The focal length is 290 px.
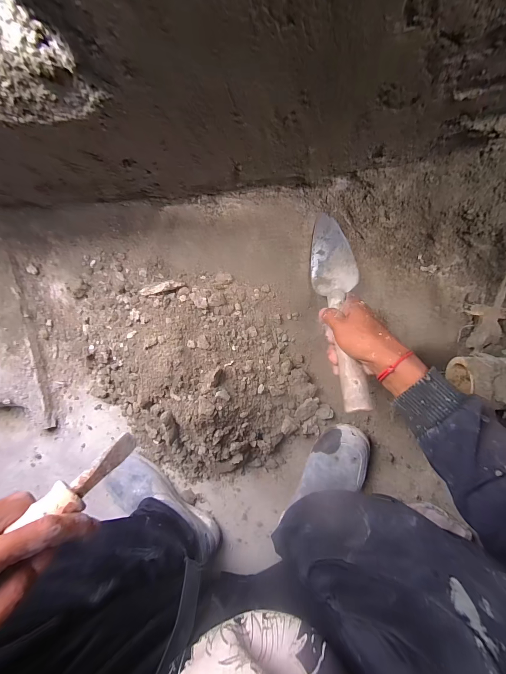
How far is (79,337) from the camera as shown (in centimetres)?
54.2

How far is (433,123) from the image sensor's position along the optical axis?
0.314m

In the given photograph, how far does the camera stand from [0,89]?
0.249 m

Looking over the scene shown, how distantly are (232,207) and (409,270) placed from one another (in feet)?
1.055

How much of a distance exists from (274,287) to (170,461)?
392mm

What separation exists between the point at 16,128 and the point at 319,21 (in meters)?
0.290

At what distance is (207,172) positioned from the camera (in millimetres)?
397

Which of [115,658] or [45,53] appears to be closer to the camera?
[45,53]

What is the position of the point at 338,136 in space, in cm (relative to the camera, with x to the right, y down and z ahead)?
(9.7, -22.4, 32.3)

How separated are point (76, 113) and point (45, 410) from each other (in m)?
0.508

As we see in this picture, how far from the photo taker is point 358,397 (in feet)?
1.195

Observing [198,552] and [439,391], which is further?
[198,552]

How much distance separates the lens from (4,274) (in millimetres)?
518

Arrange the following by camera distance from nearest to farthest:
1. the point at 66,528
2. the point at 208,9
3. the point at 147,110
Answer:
the point at 208,9, the point at 66,528, the point at 147,110

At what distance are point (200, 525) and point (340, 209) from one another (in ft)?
2.009

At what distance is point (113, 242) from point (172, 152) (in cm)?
24.4

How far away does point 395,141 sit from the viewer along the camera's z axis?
0.350 metres

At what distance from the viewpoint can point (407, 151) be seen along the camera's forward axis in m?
0.373

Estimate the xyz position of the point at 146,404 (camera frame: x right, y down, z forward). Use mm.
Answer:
(-177, 113, 481)

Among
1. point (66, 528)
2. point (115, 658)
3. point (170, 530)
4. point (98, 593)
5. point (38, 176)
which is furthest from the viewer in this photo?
point (170, 530)

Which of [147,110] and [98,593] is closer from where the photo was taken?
[147,110]

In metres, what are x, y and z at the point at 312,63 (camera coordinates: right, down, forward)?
(0.046, -0.208, 0.219)

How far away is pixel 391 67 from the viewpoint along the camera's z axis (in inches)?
9.08
